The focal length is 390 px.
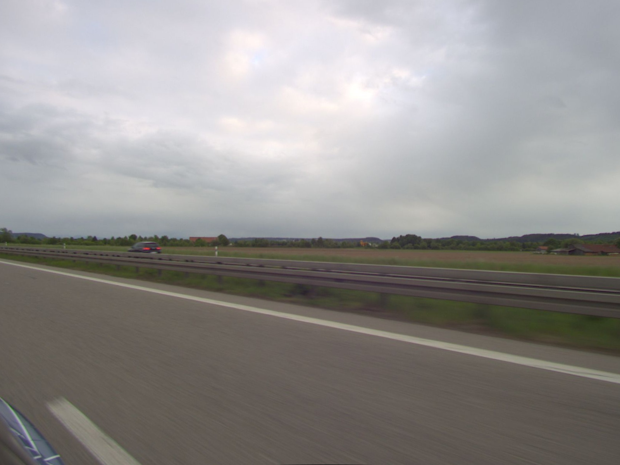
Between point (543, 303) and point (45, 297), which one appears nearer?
point (543, 303)

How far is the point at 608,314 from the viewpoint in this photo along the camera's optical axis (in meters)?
5.04

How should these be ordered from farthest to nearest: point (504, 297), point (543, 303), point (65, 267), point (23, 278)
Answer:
point (65, 267)
point (23, 278)
point (504, 297)
point (543, 303)

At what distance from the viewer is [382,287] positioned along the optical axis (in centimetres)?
753

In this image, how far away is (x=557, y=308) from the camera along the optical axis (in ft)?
17.8

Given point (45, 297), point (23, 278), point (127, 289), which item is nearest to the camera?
point (45, 297)

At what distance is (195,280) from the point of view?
40.6 ft

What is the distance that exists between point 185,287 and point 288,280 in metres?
4.21

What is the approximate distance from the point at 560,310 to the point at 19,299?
1189 centimetres

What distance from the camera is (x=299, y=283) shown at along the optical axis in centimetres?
905

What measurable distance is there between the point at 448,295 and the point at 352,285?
82.1 inches

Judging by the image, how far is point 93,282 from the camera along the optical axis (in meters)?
14.1

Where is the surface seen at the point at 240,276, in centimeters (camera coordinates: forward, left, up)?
(1069, 190, -117)

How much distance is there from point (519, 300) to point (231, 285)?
8.31 m

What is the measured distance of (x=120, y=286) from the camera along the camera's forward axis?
490 inches

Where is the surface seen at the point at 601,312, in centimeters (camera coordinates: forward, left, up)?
(504, -393, -104)

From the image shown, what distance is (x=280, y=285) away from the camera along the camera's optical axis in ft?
36.2

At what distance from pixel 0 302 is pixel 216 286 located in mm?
4995

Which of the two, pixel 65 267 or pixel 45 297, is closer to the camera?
pixel 45 297

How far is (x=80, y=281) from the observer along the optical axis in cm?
1446

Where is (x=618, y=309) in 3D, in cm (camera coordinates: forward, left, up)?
(489, -404, -98)

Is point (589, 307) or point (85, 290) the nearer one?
point (589, 307)

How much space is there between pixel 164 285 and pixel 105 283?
241 cm
